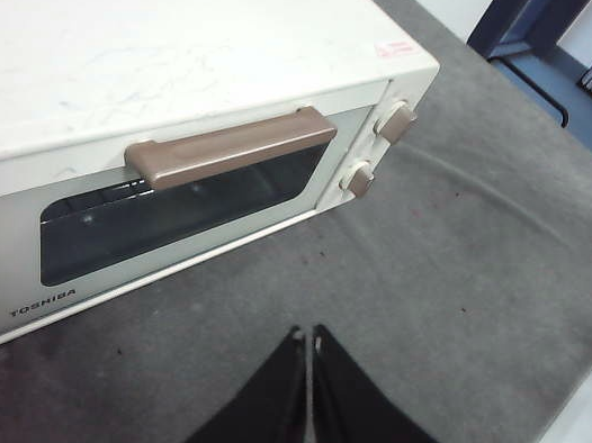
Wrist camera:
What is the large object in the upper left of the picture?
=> It is a white toaster oven.
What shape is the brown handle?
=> It is a long, straight bar.
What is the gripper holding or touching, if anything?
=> Nothing.
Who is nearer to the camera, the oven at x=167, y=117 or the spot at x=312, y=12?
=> The oven at x=167, y=117.
